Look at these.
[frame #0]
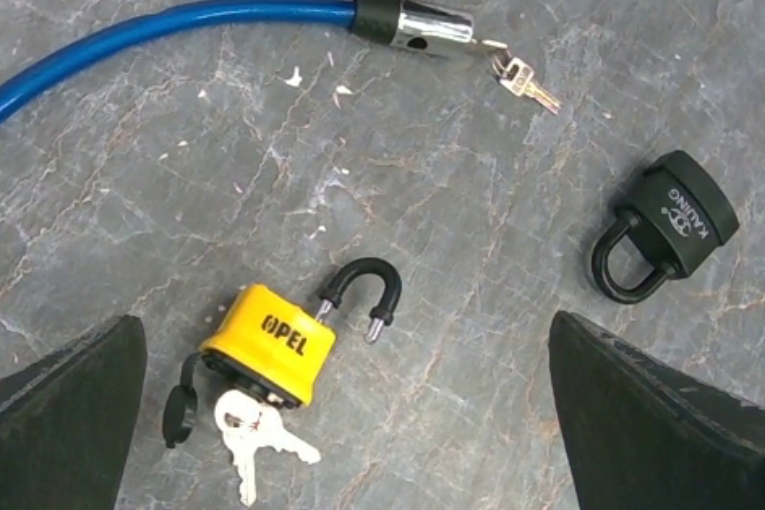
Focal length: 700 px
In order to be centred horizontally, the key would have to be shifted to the left.
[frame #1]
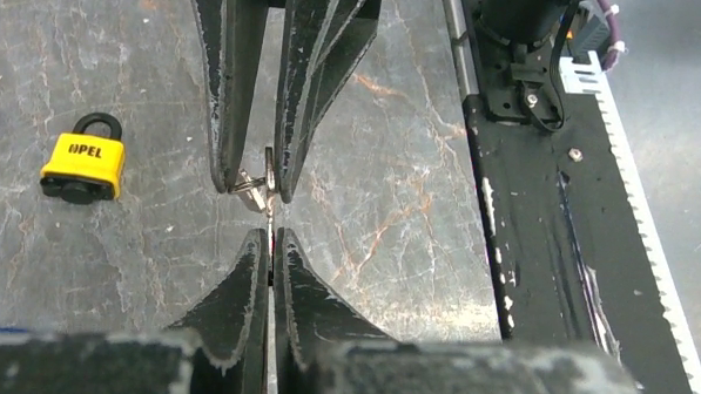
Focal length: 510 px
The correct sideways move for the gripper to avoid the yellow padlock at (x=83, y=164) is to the right.
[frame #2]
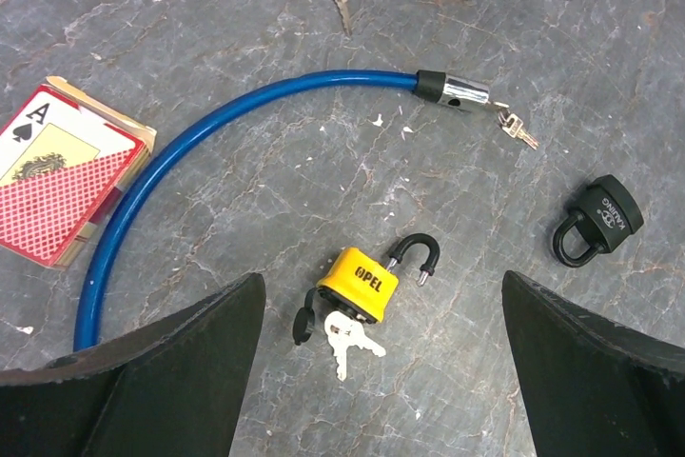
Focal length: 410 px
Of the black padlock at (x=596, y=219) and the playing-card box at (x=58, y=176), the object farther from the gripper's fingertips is the black padlock.
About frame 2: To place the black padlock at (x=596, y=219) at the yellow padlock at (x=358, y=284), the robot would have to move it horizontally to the left in the image.
